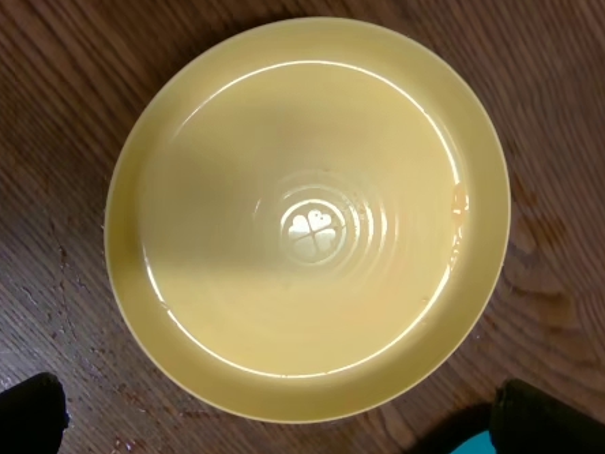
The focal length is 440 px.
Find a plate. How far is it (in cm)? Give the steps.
Pixel: (308, 213)
Opposite edges: (105, 220), (508, 220)
Size in pixels = 508 − 105 = 403 px
True size ≈ 18.8 cm
Depth = focal length × true size / size in pixels = 440 × 18.8 / 403 = 20.5 cm
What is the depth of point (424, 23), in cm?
21.4
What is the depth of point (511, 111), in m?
0.23
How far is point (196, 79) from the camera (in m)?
0.18
